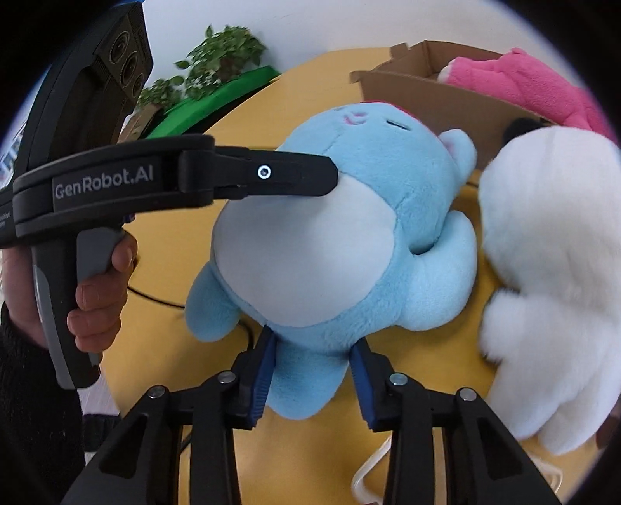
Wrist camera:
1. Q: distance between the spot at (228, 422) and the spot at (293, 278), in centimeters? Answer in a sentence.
Measured point to point, the spot at (228, 422) and the spot at (293, 278) are 6.0 cm apart.
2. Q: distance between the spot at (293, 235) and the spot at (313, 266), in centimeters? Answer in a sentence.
Measured point to point, the spot at (293, 235) and the spot at (313, 266) are 1.5 cm apart.
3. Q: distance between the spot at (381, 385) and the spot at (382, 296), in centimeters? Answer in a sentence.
Measured point to point, the spot at (381, 385) and the spot at (382, 296) are 3.9 cm apart.
